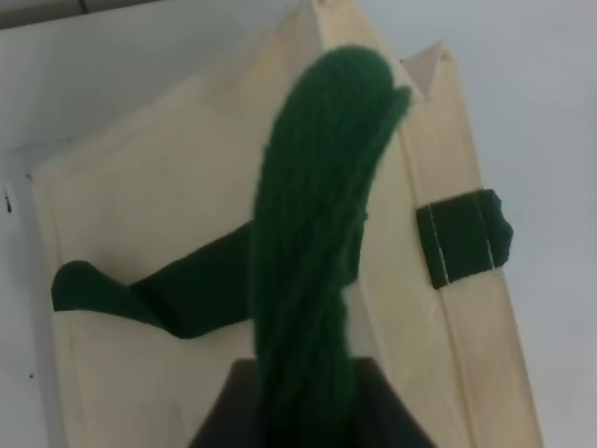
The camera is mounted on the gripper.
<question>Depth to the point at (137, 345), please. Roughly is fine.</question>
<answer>44 cm</answer>
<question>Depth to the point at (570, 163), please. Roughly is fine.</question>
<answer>49 cm</answer>
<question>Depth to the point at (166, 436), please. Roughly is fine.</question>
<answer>43 cm</answer>
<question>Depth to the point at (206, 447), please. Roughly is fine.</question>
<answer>9 cm</answer>
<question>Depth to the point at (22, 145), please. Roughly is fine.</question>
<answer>47 cm</answer>
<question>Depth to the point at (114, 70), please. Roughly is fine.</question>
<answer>48 cm</answer>
